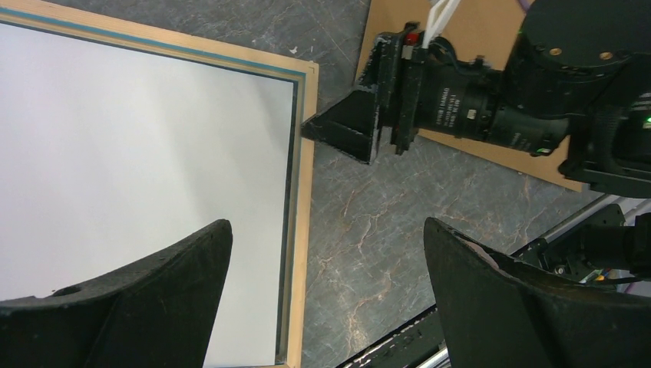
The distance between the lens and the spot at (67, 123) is 30.2 centimeters.
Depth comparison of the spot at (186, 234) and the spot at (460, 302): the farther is the spot at (186, 234).
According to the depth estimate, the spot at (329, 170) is 38.6 centimeters from the camera.
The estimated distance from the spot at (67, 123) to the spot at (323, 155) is 24.9 centimeters.
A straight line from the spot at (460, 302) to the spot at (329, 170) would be 28.8 centimeters long.
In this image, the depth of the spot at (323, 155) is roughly 38.5 centimeters.
